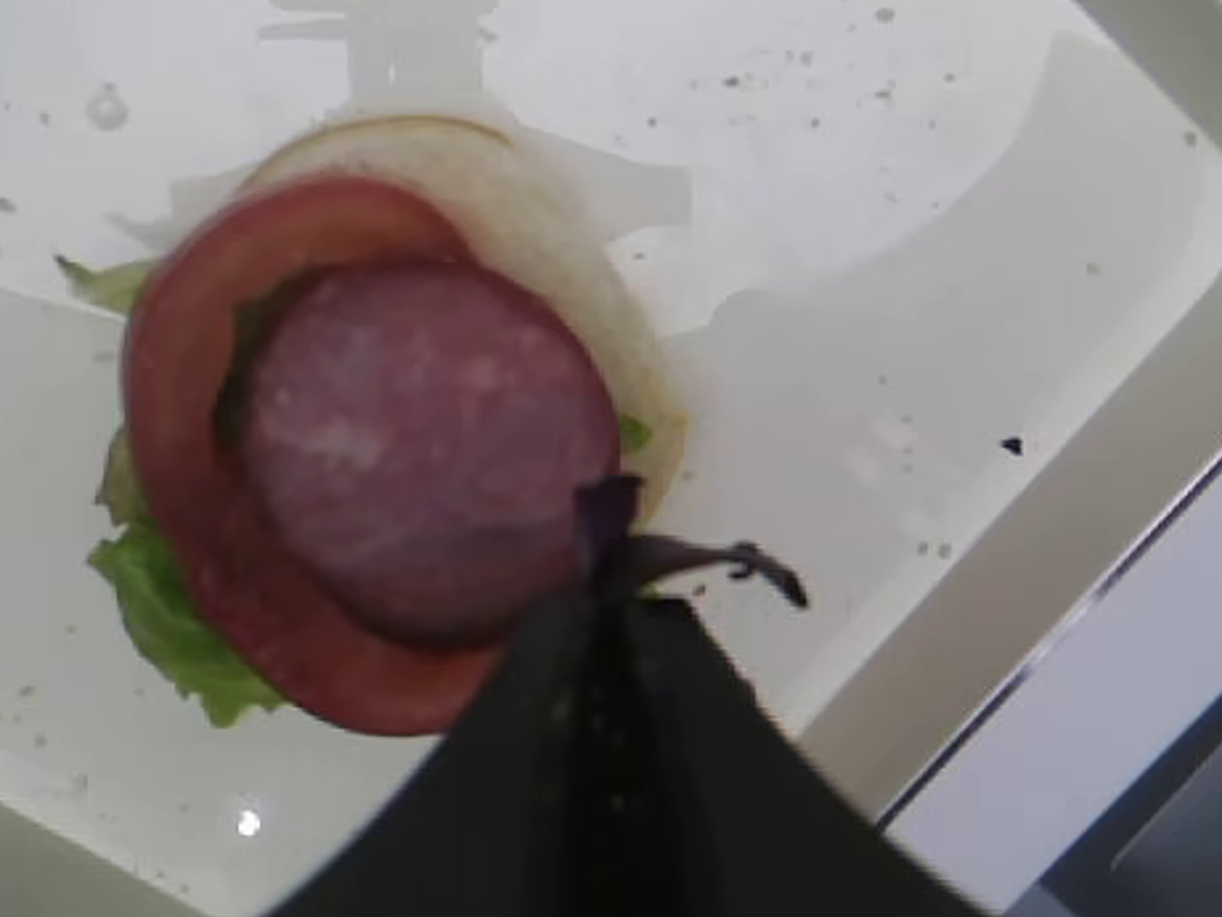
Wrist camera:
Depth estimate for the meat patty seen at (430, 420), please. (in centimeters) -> It's 18.7 cm away.
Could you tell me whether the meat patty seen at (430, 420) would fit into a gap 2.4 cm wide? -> nope
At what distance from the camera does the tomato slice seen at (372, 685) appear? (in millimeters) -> Maybe 203 mm.
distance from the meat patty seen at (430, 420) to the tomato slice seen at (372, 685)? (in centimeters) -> That's roughly 4.6 cm.
